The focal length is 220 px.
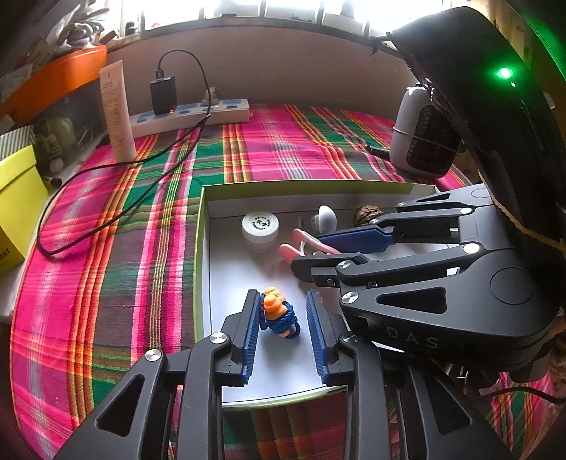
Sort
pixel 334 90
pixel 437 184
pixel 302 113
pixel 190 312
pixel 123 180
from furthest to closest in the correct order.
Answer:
pixel 334 90 → pixel 302 113 → pixel 437 184 → pixel 123 180 → pixel 190 312

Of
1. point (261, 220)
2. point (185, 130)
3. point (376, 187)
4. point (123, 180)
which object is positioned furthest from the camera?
point (185, 130)

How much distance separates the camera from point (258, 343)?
0.120 meters

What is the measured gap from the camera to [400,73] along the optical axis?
0.432 m

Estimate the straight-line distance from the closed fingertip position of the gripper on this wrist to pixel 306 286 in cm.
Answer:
2.4

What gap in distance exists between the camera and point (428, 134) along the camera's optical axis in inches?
8.65

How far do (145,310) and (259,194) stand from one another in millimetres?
122

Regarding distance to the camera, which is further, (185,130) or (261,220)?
(185,130)

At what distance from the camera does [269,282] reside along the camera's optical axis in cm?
14.8

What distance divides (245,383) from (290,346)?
0.062 metres

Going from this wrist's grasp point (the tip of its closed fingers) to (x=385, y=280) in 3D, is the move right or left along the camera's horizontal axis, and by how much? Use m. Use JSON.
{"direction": "right", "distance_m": 0.043}

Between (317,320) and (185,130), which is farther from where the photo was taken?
(185,130)

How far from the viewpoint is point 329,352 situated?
69 mm

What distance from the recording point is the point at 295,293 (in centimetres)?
14.5

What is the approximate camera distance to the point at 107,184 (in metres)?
0.200

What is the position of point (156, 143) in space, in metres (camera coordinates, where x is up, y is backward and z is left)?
(0.148, -0.270, 0.194)

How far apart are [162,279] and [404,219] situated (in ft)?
0.549

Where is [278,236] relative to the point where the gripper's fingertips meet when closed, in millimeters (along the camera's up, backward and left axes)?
(38, -42, 3)

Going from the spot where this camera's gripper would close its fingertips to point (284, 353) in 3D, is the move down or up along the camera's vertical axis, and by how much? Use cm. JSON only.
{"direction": "down", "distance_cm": 3.3}

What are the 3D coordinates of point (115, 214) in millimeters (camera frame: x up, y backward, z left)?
(27, -172, 169)

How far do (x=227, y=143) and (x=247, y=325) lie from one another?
25.0 cm

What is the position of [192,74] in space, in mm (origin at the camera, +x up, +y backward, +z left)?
(370, -349, 200)

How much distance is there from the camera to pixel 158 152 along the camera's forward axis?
25.2 cm

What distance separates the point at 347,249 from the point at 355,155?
0.631 feet

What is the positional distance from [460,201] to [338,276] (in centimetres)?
8.8

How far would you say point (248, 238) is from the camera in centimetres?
15.2

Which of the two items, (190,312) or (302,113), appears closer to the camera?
(190,312)
